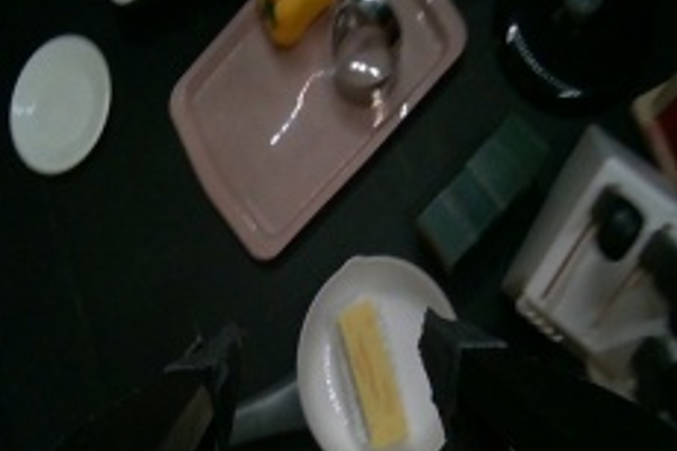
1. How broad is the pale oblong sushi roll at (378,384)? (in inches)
1.0 in
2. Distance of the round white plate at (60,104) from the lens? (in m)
0.442 m
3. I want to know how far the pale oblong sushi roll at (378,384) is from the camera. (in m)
0.321 m
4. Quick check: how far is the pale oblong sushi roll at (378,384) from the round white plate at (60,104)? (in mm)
362 mm
